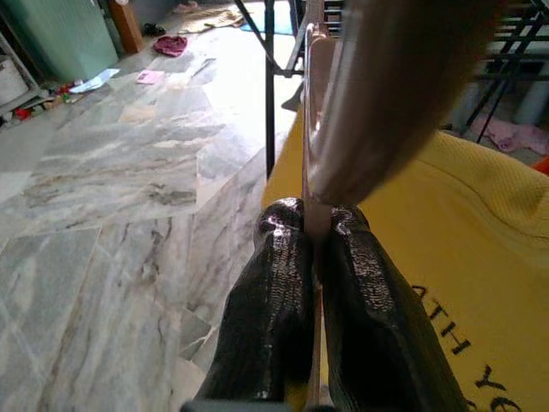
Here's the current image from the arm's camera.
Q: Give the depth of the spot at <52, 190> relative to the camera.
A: 130.0 cm
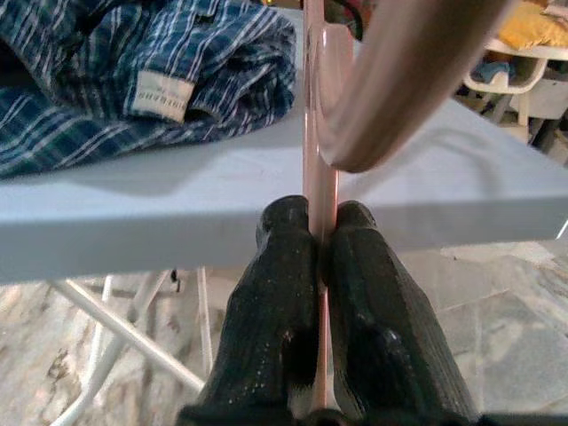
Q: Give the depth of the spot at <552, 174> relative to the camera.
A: 25.3 cm
